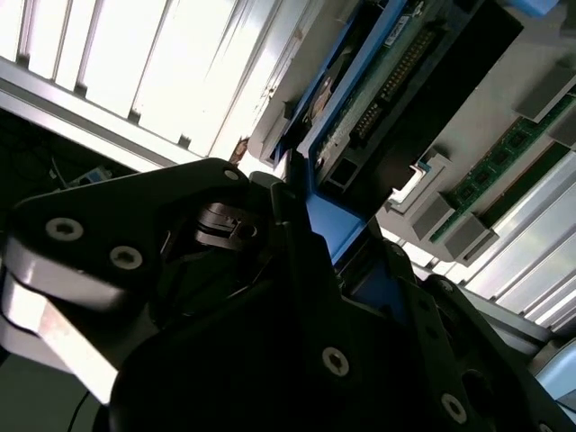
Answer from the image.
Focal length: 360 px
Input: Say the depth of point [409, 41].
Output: about 3.8 in
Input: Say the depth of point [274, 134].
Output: about 9.2 in
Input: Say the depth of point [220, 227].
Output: about 4.3 in
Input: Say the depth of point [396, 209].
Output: about 11.0 in
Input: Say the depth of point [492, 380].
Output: about 3.5 in
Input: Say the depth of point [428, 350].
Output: about 3.1 in
